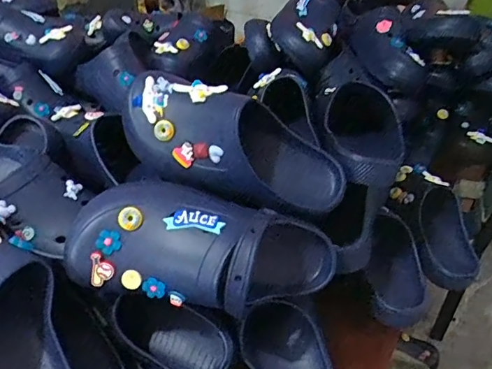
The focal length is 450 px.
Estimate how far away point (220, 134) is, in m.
0.493
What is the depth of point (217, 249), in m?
0.448
